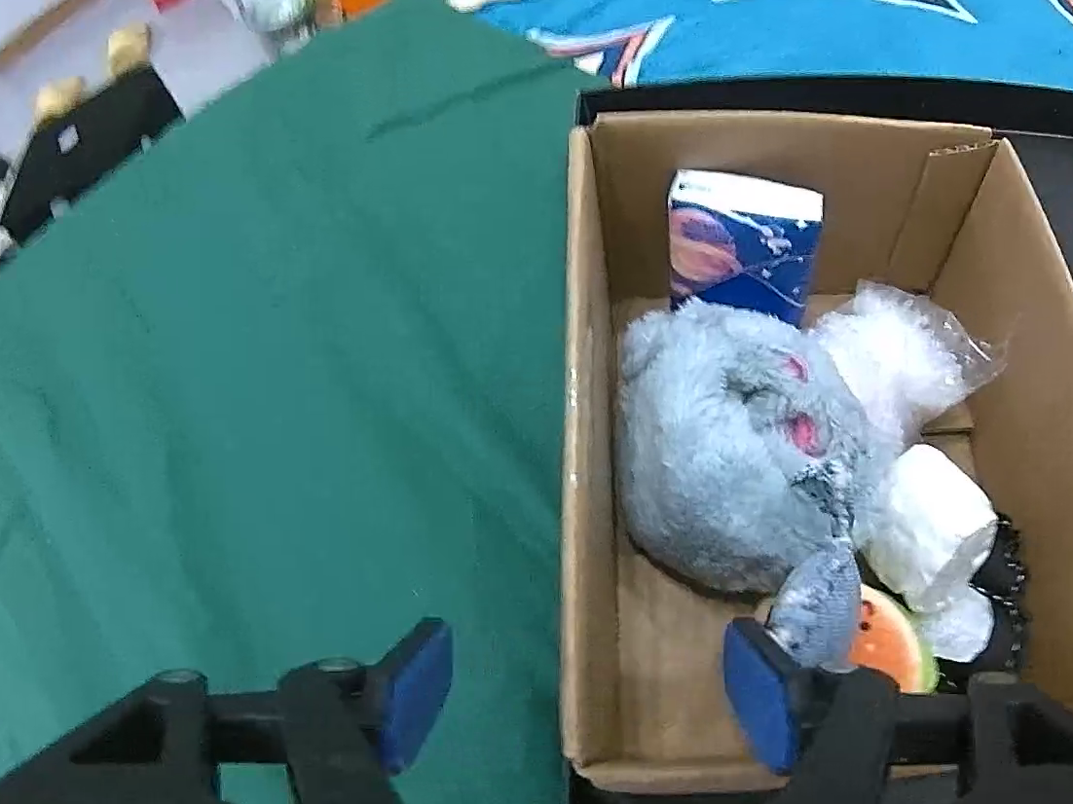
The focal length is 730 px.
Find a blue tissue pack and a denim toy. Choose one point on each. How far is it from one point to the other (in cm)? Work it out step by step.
Blue tissue pack: at (746, 250), depth ≈ 23.2 cm
Denim toy: at (819, 601), depth ≈ 15.8 cm
Offset in the image plane ≈ 10.2 cm
Depth offset = 23.2 - 15.8 = 7.4 cm
Total distance = sqrt(offset in the image plane^2 + depth offset^2) = sqrt(10.2^2 + 7.4^2) = 12.6 cm
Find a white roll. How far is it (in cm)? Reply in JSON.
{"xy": [936, 518], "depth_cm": 19.3}
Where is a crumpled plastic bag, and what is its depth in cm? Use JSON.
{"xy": [892, 357], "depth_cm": 23.7}
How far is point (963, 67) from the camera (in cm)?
36.2
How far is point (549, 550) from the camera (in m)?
0.27
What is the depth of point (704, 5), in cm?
40.6
